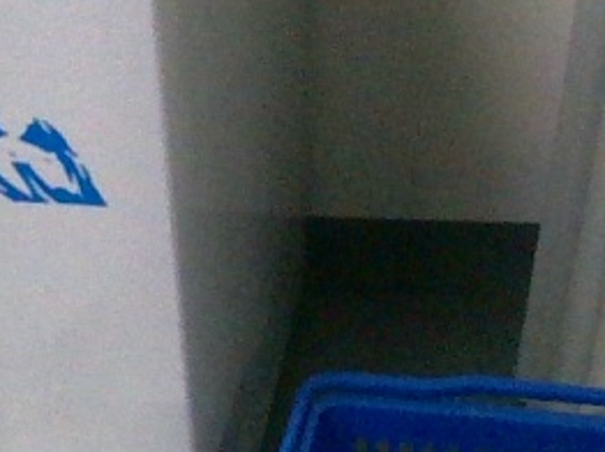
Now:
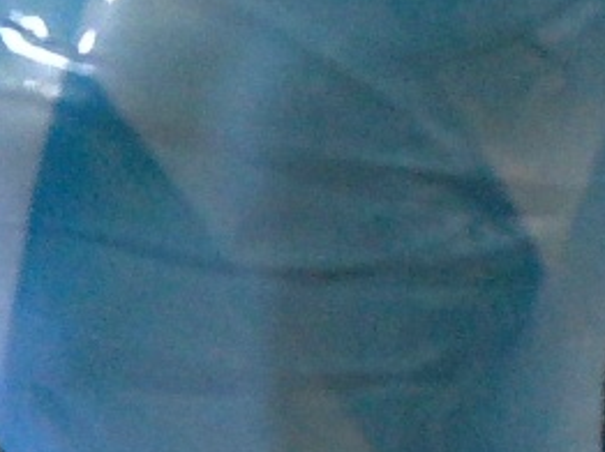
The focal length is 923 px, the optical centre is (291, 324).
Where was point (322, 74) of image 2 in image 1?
out of view
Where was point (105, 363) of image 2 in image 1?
out of view
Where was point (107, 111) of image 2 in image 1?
out of view
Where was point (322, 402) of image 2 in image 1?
out of view
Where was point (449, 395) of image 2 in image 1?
out of view
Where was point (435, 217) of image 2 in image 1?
out of view
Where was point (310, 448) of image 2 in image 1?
out of view
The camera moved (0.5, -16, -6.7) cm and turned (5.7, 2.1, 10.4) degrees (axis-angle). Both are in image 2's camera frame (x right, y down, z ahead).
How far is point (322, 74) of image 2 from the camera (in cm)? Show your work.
Match in image 1: out of view, so can't triangulate
Depth ~ 5.4 cm
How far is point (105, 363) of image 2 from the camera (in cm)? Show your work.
Match in image 1: out of view, so can't triangulate
Depth ~ 5.7 cm
